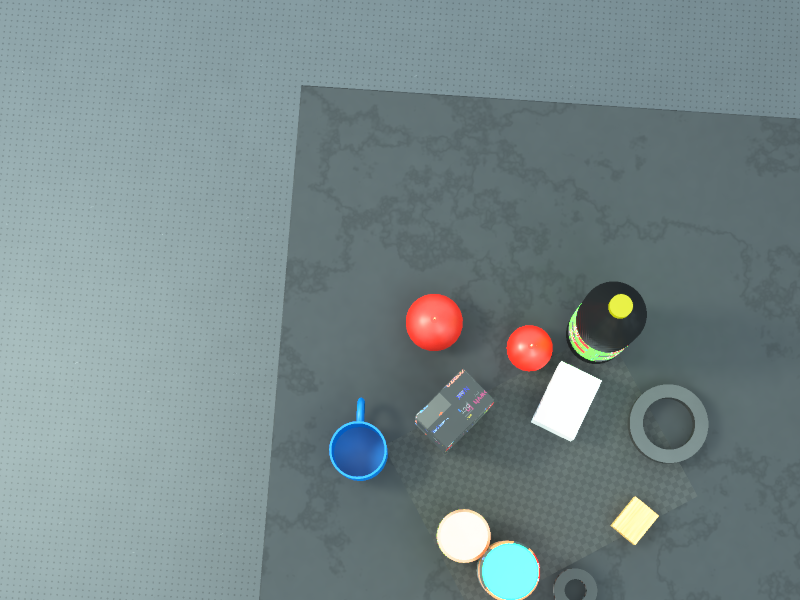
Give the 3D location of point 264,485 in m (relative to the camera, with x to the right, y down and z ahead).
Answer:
(-0.248, 0.339, 3.038)

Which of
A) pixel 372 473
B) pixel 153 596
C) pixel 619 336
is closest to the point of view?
pixel 619 336

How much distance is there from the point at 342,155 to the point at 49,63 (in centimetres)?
90.0

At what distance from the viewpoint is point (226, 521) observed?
302.9 cm

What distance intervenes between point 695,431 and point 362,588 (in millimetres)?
535

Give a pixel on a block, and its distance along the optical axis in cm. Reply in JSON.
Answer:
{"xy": [634, 520], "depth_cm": 240.0}

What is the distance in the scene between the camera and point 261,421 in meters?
3.06

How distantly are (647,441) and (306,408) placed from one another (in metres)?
0.50

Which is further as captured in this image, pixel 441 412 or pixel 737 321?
pixel 737 321

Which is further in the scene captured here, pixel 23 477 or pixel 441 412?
pixel 23 477

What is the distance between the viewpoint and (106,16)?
316.7cm

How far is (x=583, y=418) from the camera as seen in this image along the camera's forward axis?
2.39 metres

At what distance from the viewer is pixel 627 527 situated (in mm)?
2398

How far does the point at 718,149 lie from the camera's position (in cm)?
250.1

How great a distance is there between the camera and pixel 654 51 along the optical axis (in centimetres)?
314.7

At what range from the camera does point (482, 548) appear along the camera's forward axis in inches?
90.98

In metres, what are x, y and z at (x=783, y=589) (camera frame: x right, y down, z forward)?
(0.555, 0.419, 2.408)

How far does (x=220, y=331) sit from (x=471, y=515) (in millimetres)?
908
